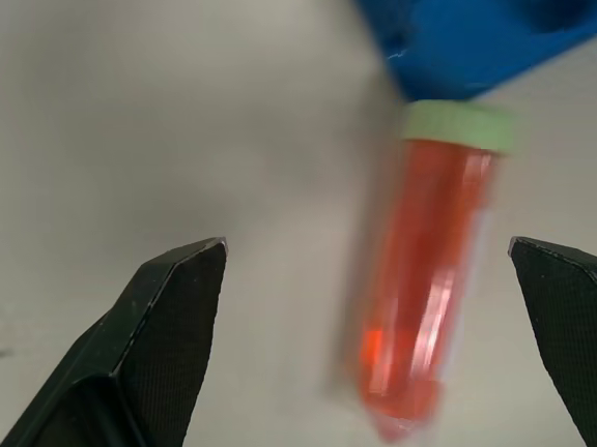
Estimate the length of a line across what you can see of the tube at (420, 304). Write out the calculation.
Physical size ≈ 12.2 cm
Edges: (393, 440), (463, 101)
Size in the image = √((463 − 393)² + (440 − 101)²) = 346 px
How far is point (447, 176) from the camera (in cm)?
12.7
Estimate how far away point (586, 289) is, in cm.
7.2
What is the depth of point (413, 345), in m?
0.133
